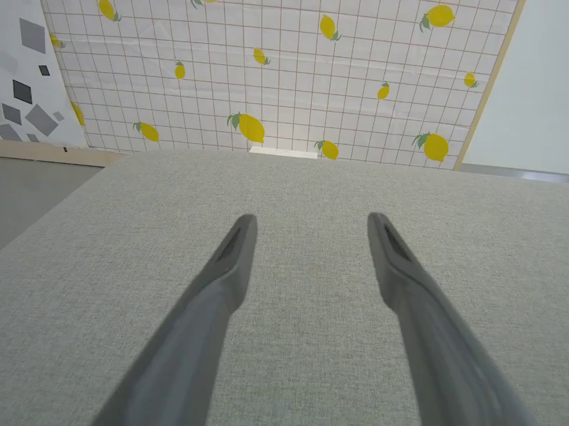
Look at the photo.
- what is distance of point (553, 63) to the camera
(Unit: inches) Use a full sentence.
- The camera sees point (553, 63) at a depth of 34.2in.
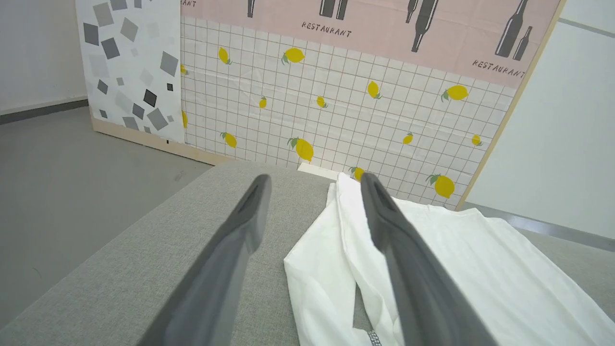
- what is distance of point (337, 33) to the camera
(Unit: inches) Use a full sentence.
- The camera sees point (337, 33) at a depth of 32.2in.
